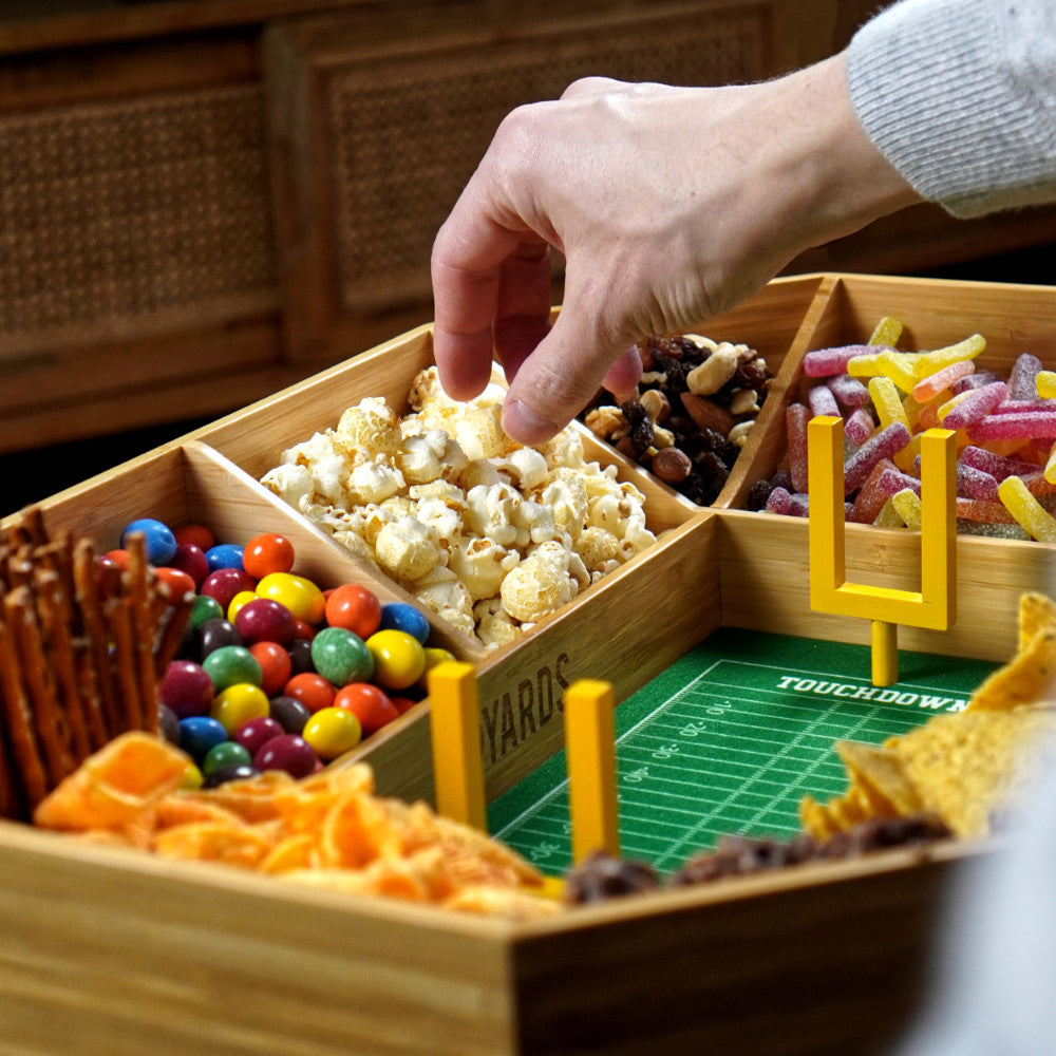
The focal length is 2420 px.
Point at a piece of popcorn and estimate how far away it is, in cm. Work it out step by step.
Position in the image: (539, 583)
Opposite edges: (510, 615), (567, 551)
Span in the image = √((567 − 510)² + (615 − 551)²) = 86 px
Physical span ≈ 2.7 cm
Distance from the camera = focal length × physical span ÷ span in the image = 2420 × 2.7 ÷ 86 = 76.0 cm
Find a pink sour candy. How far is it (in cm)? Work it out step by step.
Position in the image: (835, 358)
Opposite edges: (803, 369), (886, 345)
Span in the image = √((886 − 803)² + (369 − 345)²) = 86 px
Physical span ≈ 3.3 cm
Distance from the camera = focal length × physical span ÷ span in the image = 2420 × 3.3 ÷ 86 = 92.9 cm
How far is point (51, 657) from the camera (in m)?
0.57
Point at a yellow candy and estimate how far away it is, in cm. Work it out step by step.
Position in the image: (951, 354)
Opposite edges: (920, 368), (985, 340)
Span in the image = √((985 − 920)² + (368 − 340)²) = 71 px
Physical span ≈ 2.6 cm
Distance from the camera = focal length × physical span ÷ span in the image = 2420 × 2.6 ÷ 71 = 88.6 cm
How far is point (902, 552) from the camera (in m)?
0.80
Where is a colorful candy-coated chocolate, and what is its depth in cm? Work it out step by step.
Position in the image: (341, 656)
Opposite edges: (313, 638), (370, 676)
Span in the image = √((370 − 313)² + (676 − 638)²) = 69 px
Physical span ≈ 2.0 cm
Distance from the camera = focal length × physical span ÷ span in the image = 2420 × 2.0 ÷ 69 = 70.1 cm
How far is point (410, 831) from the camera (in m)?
0.54
